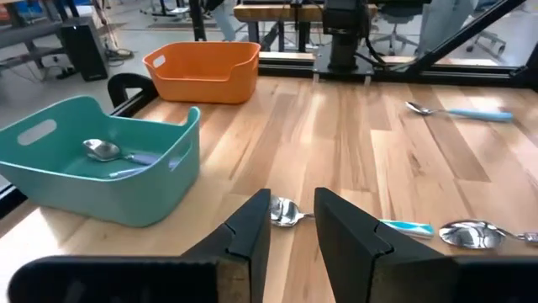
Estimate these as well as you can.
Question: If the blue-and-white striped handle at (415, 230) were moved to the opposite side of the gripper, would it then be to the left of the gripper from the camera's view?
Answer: Yes

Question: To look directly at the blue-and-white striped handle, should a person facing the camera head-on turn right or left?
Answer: Left

